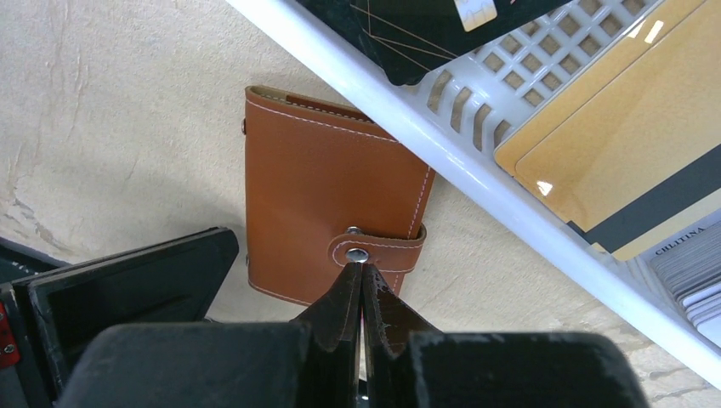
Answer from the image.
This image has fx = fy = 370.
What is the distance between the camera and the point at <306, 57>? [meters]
0.098 m.
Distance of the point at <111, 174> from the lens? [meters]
0.189 m.
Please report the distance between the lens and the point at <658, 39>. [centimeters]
9.0 cm.
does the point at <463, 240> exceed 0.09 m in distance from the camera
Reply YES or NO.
YES.
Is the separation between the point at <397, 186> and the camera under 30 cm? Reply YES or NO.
YES.
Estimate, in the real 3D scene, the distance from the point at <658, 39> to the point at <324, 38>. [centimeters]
8.3 cm.
